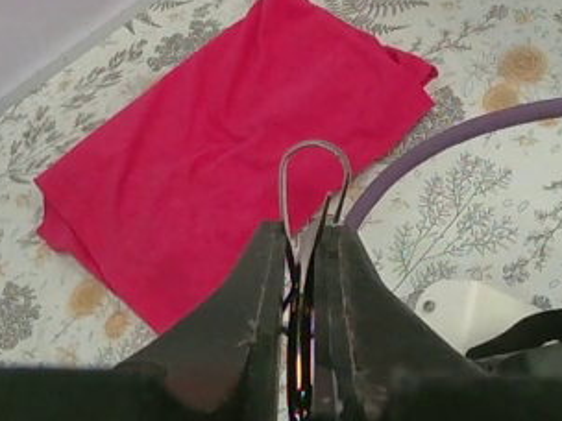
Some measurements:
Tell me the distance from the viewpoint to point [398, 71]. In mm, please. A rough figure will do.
586 mm
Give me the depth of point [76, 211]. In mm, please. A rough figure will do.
607 mm
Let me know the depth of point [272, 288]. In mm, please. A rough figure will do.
107 mm
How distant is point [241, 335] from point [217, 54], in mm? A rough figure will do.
597 mm
